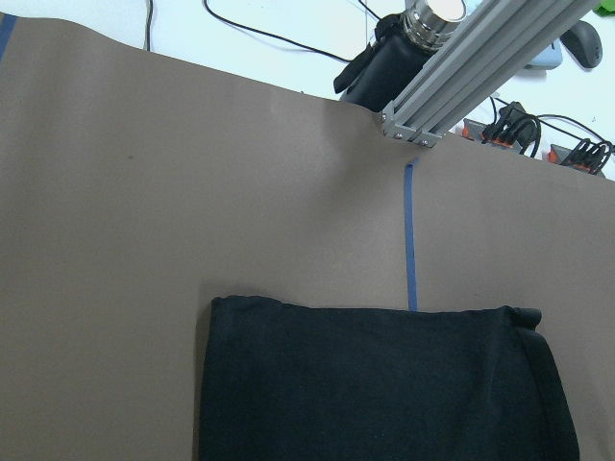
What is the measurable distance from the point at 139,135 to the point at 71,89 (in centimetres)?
6.9

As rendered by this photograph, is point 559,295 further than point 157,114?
Yes

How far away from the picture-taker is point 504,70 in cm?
39.7

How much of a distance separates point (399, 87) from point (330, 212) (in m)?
0.163

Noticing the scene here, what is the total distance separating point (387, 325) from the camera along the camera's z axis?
0.418 m

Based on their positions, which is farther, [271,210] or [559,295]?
[559,295]

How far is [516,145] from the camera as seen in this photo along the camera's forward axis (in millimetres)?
704

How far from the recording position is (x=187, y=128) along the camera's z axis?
0.418 metres

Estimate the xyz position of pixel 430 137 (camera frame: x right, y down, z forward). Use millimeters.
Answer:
(136, -105, 493)

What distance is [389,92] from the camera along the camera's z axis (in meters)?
0.492

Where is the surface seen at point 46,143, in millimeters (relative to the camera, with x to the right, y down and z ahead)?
(-216, -74, 368)

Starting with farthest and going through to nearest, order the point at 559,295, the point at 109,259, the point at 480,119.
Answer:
1. the point at 480,119
2. the point at 559,295
3. the point at 109,259

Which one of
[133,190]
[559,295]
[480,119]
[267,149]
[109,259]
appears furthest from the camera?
[480,119]

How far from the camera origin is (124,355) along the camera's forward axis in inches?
13.22

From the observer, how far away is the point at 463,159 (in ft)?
1.740

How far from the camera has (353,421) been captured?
14.52 inches

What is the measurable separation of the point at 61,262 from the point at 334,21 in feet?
1.774

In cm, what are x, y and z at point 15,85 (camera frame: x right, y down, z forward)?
(-24.6, -12.4, 37.4)

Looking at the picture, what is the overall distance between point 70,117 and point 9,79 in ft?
0.190

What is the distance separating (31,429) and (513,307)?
45.0 cm

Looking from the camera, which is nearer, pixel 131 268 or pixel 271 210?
pixel 131 268

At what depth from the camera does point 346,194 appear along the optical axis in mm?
456

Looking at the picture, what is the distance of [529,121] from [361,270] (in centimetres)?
41.2
